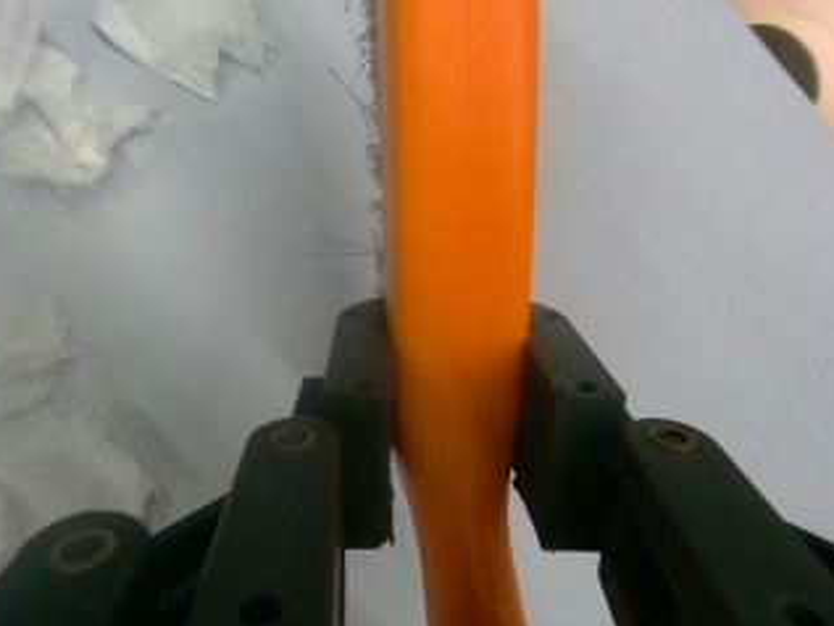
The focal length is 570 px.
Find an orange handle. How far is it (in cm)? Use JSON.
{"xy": [456, 56], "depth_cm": 7.8}
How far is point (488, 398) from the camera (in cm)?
9.0
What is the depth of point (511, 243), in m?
0.085
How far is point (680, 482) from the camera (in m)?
0.063
